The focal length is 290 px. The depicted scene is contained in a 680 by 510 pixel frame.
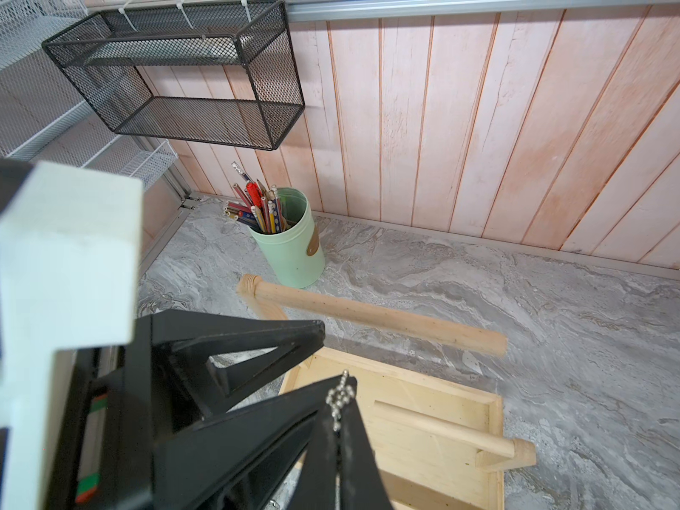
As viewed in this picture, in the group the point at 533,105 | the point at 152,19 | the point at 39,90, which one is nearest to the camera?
the point at 533,105

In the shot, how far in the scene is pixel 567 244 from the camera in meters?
0.511

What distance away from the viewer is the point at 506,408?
0.409 meters

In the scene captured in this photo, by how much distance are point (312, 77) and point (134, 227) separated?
1.533 ft

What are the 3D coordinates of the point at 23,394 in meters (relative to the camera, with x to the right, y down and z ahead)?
(-0.070, 0.029, 0.063)

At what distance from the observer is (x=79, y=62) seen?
395mm

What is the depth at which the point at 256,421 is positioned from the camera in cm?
9.7

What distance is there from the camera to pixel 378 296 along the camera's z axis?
537mm

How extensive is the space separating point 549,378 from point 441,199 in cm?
31.5

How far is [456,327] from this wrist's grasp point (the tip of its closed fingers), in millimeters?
167

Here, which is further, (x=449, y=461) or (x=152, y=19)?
(x=152, y=19)

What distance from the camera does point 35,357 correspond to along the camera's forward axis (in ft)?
0.200

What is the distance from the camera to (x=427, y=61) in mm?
379

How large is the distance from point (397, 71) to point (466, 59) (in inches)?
3.54

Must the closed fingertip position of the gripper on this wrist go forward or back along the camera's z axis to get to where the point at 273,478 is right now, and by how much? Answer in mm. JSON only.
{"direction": "forward", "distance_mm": 21}

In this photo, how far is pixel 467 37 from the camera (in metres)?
0.347

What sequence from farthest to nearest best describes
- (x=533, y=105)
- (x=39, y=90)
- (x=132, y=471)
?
(x=39, y=90), (x=533, y=105), (x=132, y=471)

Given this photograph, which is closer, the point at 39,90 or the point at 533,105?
the point at 533,105

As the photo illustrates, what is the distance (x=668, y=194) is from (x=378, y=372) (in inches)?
18.61

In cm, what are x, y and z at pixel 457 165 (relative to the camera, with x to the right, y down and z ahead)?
(19.7, -14.0, 47.5)

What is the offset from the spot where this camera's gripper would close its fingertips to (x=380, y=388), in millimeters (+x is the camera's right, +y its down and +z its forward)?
(62, 145, 350)

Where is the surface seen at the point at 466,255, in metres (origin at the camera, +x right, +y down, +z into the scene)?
(0.242, 0.000, 0.546)

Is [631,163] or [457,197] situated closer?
[631,163]

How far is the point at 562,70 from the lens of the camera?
13.34 inches

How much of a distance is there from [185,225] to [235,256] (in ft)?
0.627

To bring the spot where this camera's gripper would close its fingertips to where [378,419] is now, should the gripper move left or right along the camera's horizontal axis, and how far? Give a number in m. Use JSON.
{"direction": "right", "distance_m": 0.056}

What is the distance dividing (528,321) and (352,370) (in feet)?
0.978
